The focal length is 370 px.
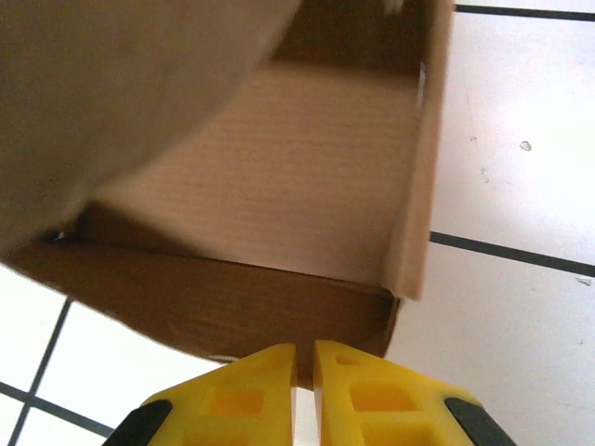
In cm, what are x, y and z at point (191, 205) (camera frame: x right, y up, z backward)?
(-4.3, 0.9, -14.9)

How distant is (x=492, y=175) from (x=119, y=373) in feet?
0.53

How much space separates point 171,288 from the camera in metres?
0.14

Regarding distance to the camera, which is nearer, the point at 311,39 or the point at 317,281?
the point at 317,281

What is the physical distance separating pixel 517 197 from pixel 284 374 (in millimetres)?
108

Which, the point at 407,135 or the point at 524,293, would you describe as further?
the point at 407,135

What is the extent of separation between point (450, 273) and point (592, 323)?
0.148 feet

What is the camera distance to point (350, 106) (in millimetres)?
150

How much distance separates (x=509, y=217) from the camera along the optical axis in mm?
130

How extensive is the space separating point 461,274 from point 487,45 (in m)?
0.09

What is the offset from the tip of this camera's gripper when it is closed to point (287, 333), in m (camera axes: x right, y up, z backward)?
(-0.005, -0.003, -0.037)

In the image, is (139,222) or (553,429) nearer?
(553,429)

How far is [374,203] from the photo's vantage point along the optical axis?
0.452 ft

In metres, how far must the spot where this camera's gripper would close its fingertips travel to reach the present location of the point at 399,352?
0.05

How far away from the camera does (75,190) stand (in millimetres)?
158

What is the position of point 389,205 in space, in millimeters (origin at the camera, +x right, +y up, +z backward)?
(34, 8, -137)

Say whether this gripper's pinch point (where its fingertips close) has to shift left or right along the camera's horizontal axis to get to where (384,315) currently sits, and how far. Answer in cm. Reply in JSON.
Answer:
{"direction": "right", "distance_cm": 2.8}

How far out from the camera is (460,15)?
0.15 m

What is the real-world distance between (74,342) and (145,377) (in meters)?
0.04

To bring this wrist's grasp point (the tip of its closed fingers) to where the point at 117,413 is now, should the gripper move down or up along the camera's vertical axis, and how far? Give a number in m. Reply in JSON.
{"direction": "down", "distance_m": 0.036}

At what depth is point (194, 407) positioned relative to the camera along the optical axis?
62 mm

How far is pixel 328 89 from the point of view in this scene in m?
0.15

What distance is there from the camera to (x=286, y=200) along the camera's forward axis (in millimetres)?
143

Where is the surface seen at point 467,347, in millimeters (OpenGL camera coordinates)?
(57, -40, -122)

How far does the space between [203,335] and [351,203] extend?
0.242 feet
